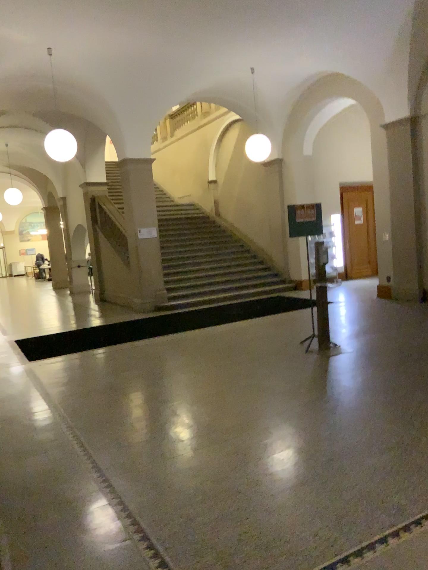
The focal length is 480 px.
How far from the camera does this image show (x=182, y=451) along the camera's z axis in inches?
131

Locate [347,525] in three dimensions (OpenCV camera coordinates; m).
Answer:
(0.67, 1.24, 2.38)

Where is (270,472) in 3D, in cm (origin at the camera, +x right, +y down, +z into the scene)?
(35, 120, 296)

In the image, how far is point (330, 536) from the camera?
2311mm

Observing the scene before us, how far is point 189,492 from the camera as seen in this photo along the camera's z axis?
9.17ft

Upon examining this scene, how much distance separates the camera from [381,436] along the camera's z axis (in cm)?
334

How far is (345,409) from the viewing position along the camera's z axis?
3.86 meters

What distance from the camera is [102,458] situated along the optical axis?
331 cm

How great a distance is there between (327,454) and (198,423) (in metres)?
1.12

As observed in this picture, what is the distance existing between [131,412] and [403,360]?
2815mm

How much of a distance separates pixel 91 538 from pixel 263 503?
924mm

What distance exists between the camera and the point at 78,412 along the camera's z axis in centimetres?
428

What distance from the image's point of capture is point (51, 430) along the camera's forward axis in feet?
12.9

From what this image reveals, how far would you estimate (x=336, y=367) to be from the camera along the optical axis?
4.95m

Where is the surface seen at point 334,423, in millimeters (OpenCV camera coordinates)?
(923, 1099, 3621)
